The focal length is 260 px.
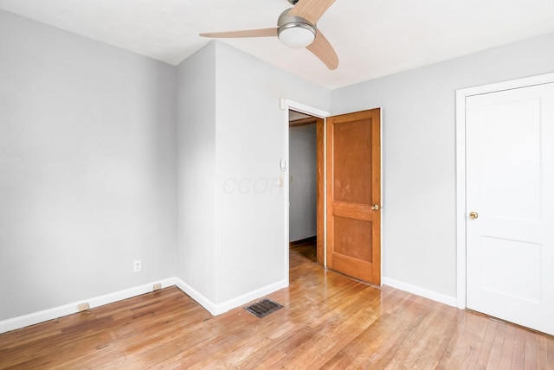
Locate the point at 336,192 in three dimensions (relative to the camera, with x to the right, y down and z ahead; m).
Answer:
(0.81, 0.10, 3.57)

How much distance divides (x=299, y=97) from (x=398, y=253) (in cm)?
225

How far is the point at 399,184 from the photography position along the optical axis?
3076 millimetres

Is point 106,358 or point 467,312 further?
point 467,312

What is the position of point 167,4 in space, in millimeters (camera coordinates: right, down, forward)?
(-812, -1339, 1933)

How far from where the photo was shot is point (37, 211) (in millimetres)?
2271

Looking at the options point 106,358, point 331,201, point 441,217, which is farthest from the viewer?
point 331,201

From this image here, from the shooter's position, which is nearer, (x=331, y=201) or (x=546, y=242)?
(x=546, y=242)

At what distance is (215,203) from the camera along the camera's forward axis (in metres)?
2.49

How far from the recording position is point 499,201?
2430 millimetres

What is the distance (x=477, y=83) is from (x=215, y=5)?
2514mm

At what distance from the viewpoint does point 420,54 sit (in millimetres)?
2623

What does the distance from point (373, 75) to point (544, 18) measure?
148cm

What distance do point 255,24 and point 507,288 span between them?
3.25m

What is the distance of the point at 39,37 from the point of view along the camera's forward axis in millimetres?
2254

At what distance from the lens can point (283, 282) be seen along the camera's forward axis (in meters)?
3.09

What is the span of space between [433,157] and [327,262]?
1.90 metres

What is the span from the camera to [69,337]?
211 cm

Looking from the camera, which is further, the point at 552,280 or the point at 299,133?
the point at 299,133

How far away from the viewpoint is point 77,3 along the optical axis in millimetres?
1964

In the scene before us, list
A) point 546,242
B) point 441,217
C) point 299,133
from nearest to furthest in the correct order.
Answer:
point 546,242 → point 441,217 → point 299,133

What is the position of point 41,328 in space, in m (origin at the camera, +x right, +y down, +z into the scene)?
(-2.01, 1.22, 2.22)

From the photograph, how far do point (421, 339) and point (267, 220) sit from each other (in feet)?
5.73
